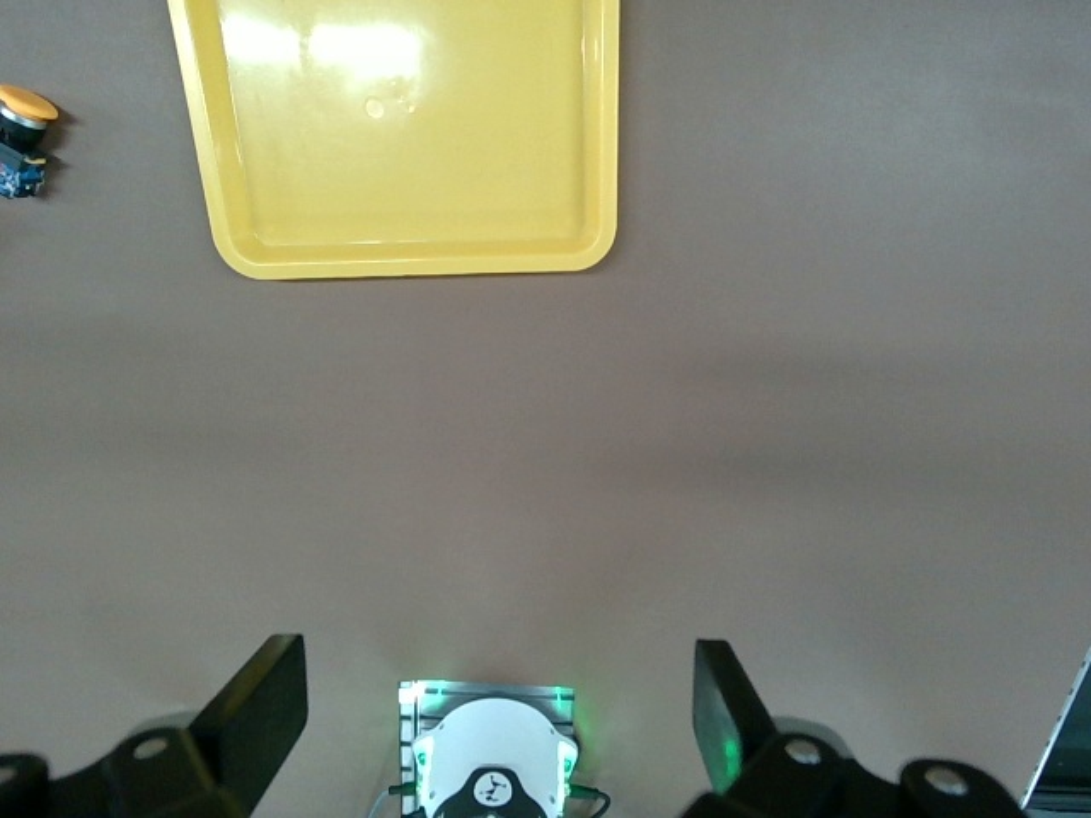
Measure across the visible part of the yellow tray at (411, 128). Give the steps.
True size ≈ 33.5 cm
Opposite edges: (195, 139), (617, 139)
Size in the image = 617 - 195 = 422 px
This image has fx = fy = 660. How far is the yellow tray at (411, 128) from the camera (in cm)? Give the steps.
Depth = focal length · true size / size in the image = 660 · 33.5 / 422 = 52.4 cm
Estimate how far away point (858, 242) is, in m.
0.579
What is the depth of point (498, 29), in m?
0.519
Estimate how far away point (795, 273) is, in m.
0.587
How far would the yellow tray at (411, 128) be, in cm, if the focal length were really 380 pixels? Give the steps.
Depth = focal length · true size / size in the image = 380 · 33.5 / 422 = 30.2 cm
